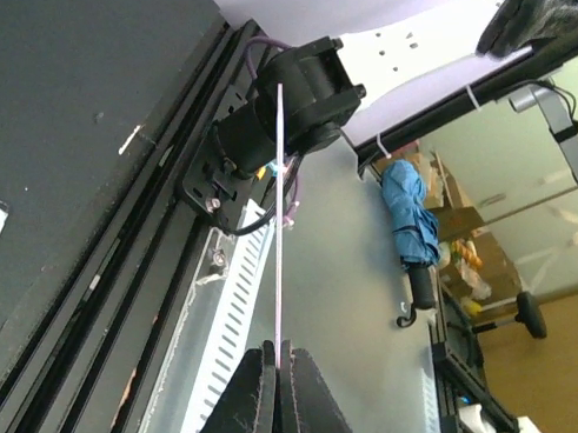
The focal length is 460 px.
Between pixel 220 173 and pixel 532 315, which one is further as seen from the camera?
pixel 532 315

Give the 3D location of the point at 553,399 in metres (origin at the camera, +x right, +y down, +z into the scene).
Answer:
(1.758, 1.216, 3.112)

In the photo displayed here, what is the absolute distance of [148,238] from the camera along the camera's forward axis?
354 millimetres

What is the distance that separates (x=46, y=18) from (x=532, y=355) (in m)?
3.84

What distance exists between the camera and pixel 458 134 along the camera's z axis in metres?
3.48

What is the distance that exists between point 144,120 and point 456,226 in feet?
10.84

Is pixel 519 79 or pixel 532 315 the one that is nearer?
pixel 519 79

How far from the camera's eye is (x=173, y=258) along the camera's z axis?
14.42 inches

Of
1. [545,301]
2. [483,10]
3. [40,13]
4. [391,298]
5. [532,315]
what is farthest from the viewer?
[545,301]

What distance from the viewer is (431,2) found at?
0.66 meters

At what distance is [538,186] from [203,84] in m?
3.51

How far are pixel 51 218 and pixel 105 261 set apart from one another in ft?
0.16

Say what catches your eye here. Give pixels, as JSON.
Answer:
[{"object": "card", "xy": [280, 220]}]

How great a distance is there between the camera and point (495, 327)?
3714 mm

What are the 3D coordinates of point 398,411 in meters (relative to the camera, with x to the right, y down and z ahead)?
(0.133, 0.237, 0.567)

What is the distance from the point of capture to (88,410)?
0.26 meters

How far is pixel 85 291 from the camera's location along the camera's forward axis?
0.30m

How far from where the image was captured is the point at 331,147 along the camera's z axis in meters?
0.73
